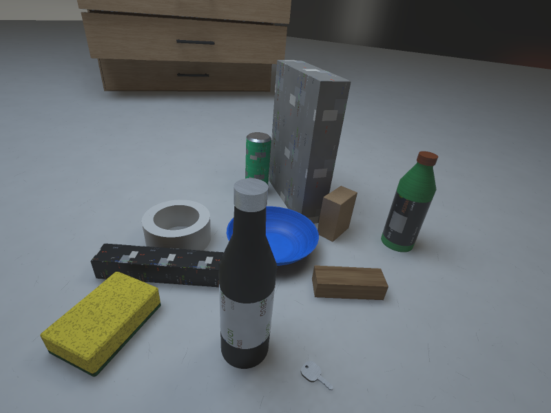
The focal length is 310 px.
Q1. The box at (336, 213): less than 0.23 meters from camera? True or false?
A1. False.

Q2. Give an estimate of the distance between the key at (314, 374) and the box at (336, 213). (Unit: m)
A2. 0.271

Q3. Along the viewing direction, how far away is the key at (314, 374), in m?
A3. 0.370

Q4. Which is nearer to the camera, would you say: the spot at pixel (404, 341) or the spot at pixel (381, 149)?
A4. spot at pixel (404, 341)

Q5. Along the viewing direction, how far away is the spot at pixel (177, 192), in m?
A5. 0.699

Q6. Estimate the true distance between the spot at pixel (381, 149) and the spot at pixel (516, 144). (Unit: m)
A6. 0.572

